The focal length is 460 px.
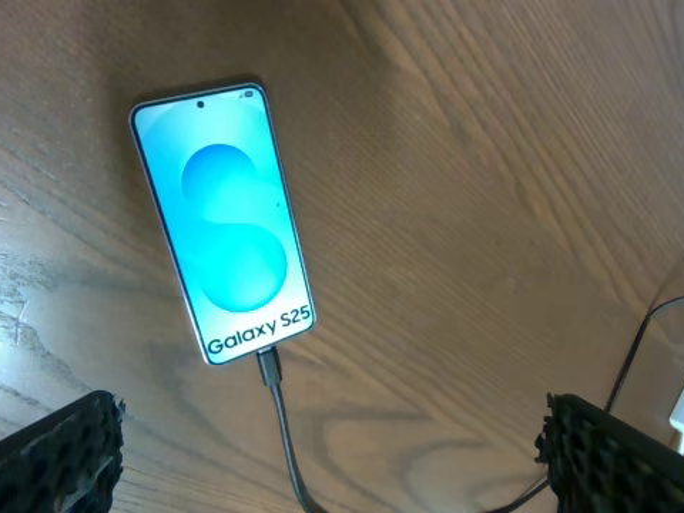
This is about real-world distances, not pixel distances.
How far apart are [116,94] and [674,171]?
508 millimetres

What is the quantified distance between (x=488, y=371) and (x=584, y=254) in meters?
0.142

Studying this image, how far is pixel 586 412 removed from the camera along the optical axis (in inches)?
3.29

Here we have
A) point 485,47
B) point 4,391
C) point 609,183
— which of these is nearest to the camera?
point 4,391

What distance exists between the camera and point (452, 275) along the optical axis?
34.8cm

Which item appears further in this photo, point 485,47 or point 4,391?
point 485,47

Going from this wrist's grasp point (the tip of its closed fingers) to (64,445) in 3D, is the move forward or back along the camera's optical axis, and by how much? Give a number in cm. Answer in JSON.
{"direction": "back", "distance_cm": 1.9}

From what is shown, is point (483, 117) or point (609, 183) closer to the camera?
point (483, 117)

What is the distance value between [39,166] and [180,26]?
95mm

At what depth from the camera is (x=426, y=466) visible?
1.231 feet

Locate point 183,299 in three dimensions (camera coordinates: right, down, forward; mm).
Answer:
(-88, 24, 252)

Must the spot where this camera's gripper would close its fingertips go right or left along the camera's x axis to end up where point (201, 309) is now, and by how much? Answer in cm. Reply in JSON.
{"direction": "left", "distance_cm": 7.3}

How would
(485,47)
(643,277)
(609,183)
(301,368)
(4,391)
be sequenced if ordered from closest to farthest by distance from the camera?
(4,391), (301,368), (485,47), (609,183), (643,277)

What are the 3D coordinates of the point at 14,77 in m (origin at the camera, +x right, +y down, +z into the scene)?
(-0.143, -0.078, 0.197)

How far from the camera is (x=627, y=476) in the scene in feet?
0.235

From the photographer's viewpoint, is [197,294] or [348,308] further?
[348,308]

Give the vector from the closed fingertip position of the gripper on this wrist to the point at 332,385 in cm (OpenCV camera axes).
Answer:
(-0.3, 5.3, 21.9)

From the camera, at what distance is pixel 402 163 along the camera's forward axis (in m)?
0.306

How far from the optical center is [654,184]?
17.96 inches

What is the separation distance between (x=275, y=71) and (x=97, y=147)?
101 mm

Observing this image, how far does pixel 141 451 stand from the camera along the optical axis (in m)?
0.257

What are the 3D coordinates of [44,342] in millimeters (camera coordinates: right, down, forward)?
(-147, 43, 223)

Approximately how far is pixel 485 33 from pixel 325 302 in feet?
0.701

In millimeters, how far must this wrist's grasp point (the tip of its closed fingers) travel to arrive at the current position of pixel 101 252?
181

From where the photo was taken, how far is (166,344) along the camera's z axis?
25.3cm

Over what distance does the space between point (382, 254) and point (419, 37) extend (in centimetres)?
14.0

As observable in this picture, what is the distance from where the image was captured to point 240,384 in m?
0.280
